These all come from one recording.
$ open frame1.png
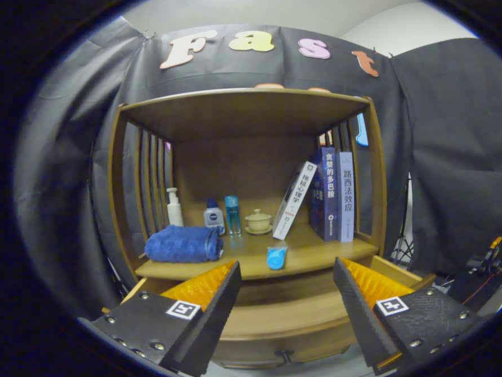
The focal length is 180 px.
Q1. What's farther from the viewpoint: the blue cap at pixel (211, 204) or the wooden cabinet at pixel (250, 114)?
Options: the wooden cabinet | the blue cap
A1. the blue cap

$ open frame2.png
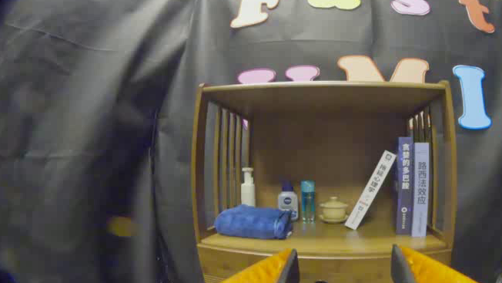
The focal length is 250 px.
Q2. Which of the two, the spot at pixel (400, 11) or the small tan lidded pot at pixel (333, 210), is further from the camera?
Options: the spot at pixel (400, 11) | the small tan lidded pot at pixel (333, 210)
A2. the spot at pixel (400, 11)

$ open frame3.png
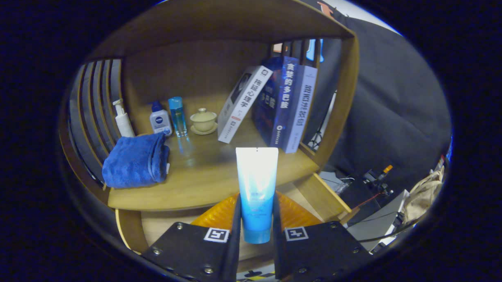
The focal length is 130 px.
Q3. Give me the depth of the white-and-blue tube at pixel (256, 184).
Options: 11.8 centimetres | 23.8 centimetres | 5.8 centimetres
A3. 11.8 centimetres

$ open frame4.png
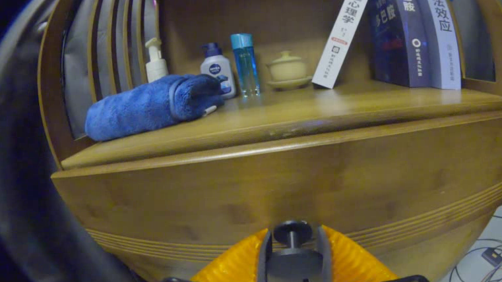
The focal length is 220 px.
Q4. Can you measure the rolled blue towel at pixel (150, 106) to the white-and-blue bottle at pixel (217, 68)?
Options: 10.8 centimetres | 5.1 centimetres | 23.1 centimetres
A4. 23.1 centimetres

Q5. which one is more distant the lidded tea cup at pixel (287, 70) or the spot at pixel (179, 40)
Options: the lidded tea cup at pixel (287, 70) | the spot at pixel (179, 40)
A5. the spot at pixel (179, 40)

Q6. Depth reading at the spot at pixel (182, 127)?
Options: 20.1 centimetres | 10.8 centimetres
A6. 20.1 centimetres

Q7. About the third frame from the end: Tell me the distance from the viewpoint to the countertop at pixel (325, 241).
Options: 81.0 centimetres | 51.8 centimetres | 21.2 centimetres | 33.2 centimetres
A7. 51.8 centimetres

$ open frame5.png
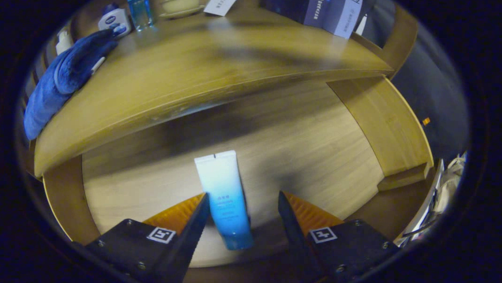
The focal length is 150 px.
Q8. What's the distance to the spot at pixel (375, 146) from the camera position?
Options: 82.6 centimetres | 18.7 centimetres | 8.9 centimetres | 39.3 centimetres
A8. 18.7 centimetres

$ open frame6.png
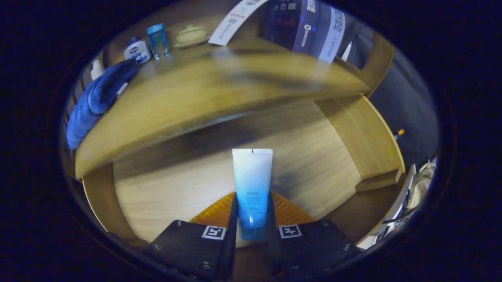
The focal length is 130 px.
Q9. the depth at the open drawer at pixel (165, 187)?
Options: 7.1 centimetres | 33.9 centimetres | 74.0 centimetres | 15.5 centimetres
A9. 15.5 centimetres

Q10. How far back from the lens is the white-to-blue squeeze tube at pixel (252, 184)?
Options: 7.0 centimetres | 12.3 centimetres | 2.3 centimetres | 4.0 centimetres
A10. 12.3 centimetres

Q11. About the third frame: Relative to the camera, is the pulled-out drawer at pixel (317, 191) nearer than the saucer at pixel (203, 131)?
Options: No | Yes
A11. Yes

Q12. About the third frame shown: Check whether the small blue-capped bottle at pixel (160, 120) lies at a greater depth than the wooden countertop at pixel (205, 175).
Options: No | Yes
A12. Yes

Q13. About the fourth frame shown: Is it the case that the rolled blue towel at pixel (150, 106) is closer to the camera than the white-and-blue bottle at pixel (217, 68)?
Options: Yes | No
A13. Yes

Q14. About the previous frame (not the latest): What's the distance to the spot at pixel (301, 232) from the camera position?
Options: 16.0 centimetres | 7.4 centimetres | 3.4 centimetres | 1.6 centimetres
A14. 7.4 centimetres

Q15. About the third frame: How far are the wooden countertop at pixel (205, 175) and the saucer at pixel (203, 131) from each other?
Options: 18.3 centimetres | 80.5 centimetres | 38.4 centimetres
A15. 18.3 centimetres

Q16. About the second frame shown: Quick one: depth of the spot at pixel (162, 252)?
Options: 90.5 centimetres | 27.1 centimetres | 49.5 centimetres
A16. 90.5 centimetres

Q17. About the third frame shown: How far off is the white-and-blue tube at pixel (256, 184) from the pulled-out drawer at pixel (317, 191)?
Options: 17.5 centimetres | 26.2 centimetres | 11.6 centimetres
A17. 26.2 centimetres

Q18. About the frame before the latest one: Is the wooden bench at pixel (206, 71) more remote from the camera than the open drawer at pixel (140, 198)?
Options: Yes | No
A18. No

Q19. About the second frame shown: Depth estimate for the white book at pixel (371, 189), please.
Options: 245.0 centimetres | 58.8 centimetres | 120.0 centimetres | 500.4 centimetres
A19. 58.8 centimetres

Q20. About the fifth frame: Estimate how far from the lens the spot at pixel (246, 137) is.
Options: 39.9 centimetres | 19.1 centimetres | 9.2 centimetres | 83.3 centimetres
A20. 19.1 centimetres

